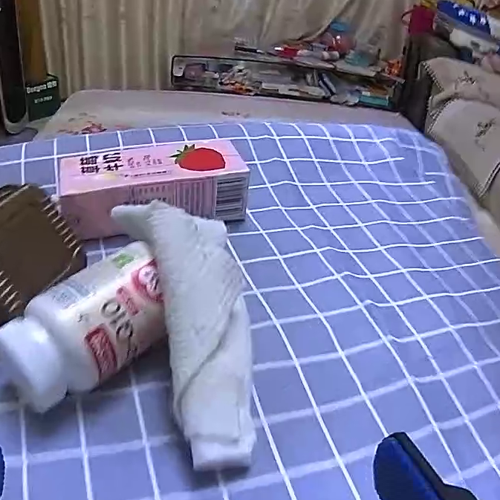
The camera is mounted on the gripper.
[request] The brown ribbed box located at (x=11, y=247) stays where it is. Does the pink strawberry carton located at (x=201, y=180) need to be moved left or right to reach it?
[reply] Left
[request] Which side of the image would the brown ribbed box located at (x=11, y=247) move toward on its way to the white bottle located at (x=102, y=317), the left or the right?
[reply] Right
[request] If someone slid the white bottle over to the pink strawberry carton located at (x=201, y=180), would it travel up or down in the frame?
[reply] Up
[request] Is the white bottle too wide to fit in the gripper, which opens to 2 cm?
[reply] Yes
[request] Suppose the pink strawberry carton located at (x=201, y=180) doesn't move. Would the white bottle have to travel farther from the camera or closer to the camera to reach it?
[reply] Farther
